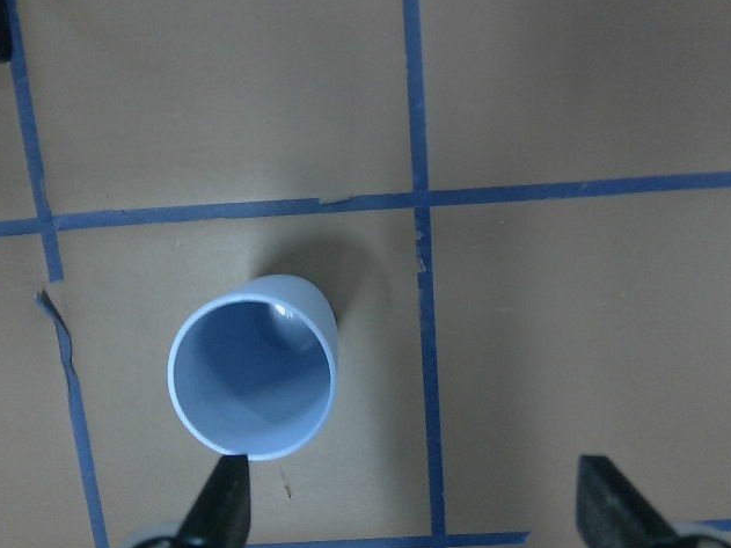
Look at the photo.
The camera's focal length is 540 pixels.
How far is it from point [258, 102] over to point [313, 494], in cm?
~26.3 cm
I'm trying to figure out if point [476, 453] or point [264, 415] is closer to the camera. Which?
point [264, 415]
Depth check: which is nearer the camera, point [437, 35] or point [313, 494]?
point [437, 35]
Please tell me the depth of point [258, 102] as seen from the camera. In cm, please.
~32.6 cm
